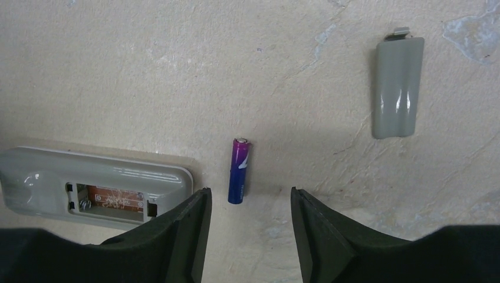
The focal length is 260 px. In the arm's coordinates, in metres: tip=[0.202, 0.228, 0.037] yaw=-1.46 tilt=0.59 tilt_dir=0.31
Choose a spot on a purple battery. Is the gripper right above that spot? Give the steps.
Purple battery: at (240, 142)
Going straight down, the gripper lands at: (256, 175)
Error right in the image ≈ -0.009 m
Error up in the image ≈ 0.025 m
Image right, in the arm's axes = (cos(yaw), sin(yaw)) = (cos(-1.46), sin(-1.46)) = (0.111, -0.994)
Image up, in the arm's axes = (-sin(yaw), cos(yaw)) = (0.994, 0.111)
Move = error right · image right + error up · image up = -0.009 · (0.111, -0.994) + 0.025 · (0.994, 0.111) = (0.024, 0.012) m
Goal = tip + move = (0.202, 0.228) + (0.024, 0.012) = (0.226, 0.240) m
Distance to move = √(0.024² + 0.012²) = 0.027 m
Lined up (within 0.02 m)? 0.027 ≥ 0.02, so no
